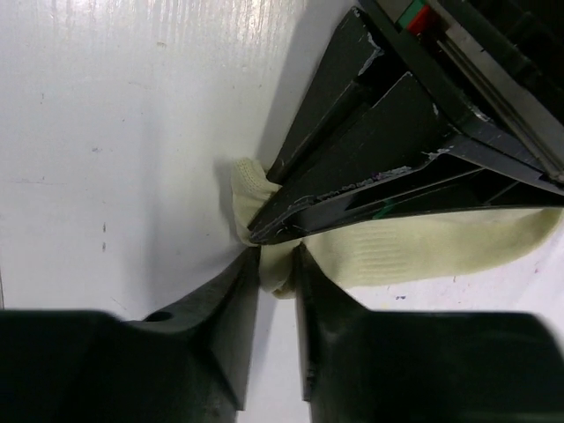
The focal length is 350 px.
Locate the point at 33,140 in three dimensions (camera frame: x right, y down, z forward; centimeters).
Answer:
(-8.3, -2.3, 11.2)

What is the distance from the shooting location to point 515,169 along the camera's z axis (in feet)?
0.313

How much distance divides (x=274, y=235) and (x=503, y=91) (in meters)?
0.085

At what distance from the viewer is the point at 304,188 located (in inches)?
4.29

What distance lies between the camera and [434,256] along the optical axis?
16.0 centimetres

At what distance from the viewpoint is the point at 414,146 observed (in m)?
0.078

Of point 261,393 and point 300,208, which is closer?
point 300,208

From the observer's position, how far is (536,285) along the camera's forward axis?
0.228m

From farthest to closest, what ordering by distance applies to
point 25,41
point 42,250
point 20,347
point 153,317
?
point 42,250, point 25,41, point 153,317, point 20,347

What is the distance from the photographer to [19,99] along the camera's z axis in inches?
4.20

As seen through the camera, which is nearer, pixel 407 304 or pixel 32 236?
pixel 32 236

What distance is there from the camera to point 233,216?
0.143m

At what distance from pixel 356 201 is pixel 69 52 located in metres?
0.103

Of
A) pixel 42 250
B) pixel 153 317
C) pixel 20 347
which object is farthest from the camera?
pixel 42 250

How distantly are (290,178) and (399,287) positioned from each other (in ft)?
0.350

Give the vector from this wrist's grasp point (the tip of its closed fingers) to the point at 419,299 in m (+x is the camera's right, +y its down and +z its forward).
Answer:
(0.080, 0.032, 0.047)

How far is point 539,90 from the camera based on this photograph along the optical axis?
2.55 inches

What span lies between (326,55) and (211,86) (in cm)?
4.2

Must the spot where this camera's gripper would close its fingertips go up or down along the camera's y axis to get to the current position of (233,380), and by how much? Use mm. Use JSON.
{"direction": "down", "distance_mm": 26}

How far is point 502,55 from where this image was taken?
6.7 cm

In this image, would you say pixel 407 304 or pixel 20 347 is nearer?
pixel 20 347

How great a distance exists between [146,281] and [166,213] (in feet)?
0.101

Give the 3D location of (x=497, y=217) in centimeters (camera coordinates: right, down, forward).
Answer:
(10.1, 0.4, 16.6)

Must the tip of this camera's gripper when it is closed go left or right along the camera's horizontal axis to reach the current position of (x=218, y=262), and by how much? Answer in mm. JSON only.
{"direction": "left", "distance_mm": 25}

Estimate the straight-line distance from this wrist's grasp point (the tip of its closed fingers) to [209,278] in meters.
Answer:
0.031

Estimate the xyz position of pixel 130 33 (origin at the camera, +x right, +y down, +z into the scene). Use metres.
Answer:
(-0.051, -0.056, 0.110)

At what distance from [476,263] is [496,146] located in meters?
0.100
